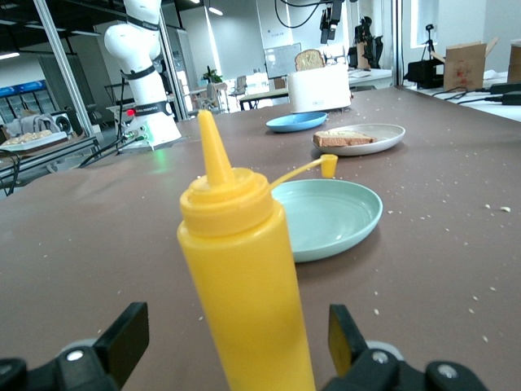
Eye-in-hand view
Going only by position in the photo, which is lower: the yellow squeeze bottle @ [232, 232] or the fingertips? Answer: The fingertips.
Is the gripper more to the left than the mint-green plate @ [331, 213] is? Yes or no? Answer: Yes.
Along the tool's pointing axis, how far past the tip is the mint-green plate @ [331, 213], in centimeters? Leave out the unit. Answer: 24.4
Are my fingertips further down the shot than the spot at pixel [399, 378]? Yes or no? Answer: No.
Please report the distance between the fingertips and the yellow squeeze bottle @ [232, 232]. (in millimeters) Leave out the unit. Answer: 66
